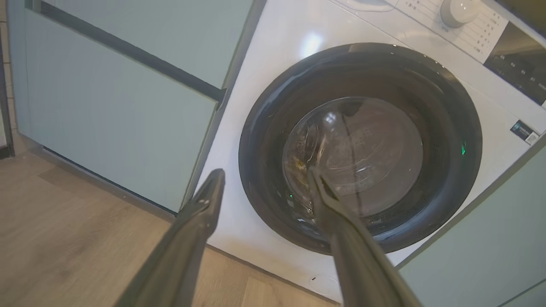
The nearer to the camera, of pixel 447,180 and pixel 222,224, is pixel 447,180.
The range from the camera to pixel 108,136 is 21.1 inches.
Looking at pixel 423,273 and pixel 298,149, what sits nearer the lens is pixel 298,149.
